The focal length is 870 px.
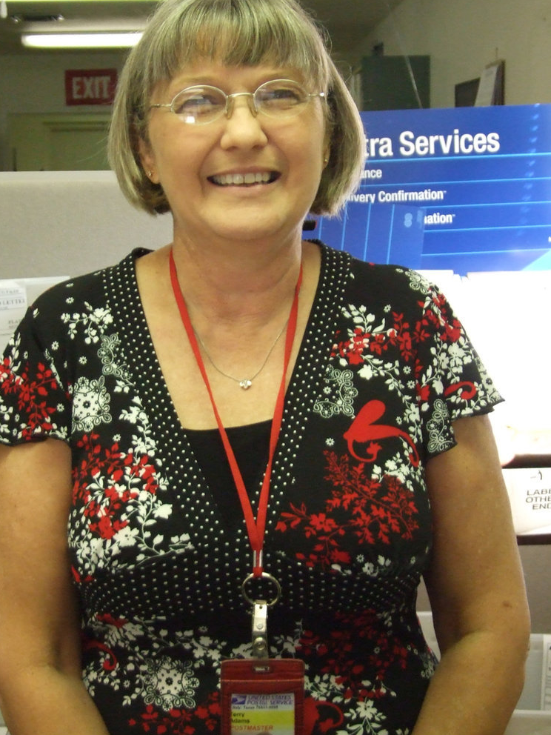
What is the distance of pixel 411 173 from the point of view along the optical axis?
1.84 metres

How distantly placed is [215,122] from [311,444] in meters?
0.39

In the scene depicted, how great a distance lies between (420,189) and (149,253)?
831 mm

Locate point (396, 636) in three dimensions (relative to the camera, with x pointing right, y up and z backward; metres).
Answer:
(0.14, -0.32, -1.04)

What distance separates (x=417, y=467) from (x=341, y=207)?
451 mm

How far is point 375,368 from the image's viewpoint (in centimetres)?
105

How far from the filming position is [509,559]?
108 centimetres

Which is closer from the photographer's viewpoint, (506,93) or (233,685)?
(233,685)

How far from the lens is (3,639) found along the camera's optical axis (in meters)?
1.01

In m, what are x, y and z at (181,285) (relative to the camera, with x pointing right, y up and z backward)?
(-0.12, 0.11, -1.13)

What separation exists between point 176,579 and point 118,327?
12.7 inches

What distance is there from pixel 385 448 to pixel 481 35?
186 inches

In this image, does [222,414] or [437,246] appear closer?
[222,414]

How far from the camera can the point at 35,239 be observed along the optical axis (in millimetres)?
1856

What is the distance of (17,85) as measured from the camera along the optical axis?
8996mm

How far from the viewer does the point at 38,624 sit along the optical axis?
3.33 ft

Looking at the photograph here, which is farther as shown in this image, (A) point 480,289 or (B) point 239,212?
(A) point 480,289

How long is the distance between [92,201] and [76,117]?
7702 mm

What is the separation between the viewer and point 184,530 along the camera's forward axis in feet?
3.11

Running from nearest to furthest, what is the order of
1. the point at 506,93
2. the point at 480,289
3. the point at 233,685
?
1. the point at 233,685
2. the point at 480,289
3. the point at 506,93

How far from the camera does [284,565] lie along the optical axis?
3.12 ft

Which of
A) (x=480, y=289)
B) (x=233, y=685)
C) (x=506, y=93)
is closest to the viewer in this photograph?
(x=233, y=685)

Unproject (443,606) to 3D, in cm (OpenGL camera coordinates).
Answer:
(21, -30, -112)
